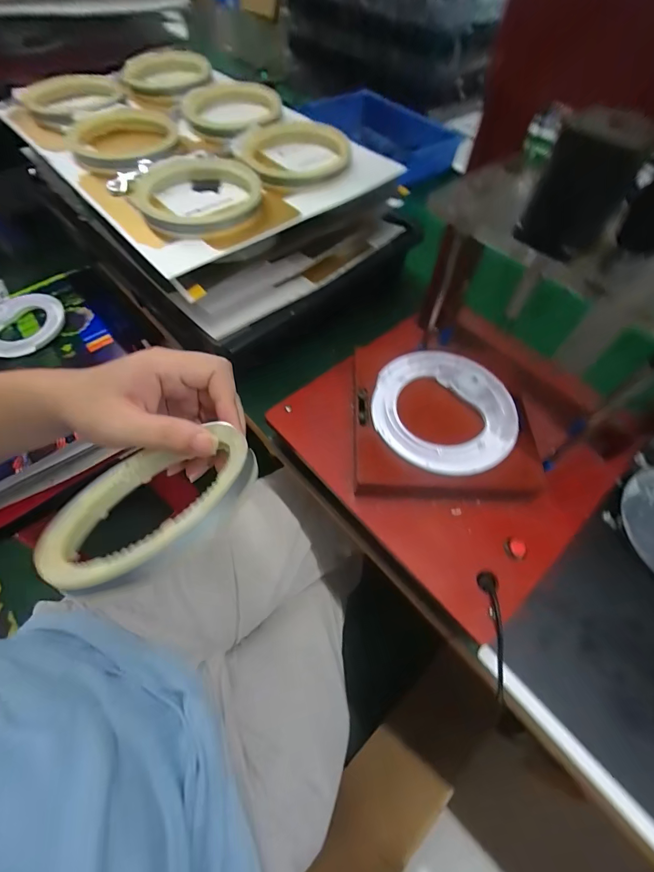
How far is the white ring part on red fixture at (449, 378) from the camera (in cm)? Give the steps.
Endpoints: (370, 412), (518, 412)
Physical span ≈ 13.9 cm
Span in the image = 518 - 370 = 148 px
Focal length ≈ 370 px
Depth = focal length · physical span / span in the image = 370 · 13.9 / 148 = 34.8 cm
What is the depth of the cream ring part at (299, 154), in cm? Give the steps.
Endpoints: (236, 157), (349, 142)
Physical span ≈ 13.3 cm
Span in the image = √((349 - 236)² + (157 - 142)²) = 114 px
Depth = focal length · physical span / span in the image = 370 · 13.3 / 114 = 43.2 cm
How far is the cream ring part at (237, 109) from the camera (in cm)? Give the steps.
Endpoints: (187, 122), (276, 92)
Physical span ≈ 12.3 cm
Span in the image = √((276 - 187)² + (122 - 92)²) = 94 px
Depth = focal length · physical span / span in the image = 370 · 12.3 / 94 = 48.4 cm
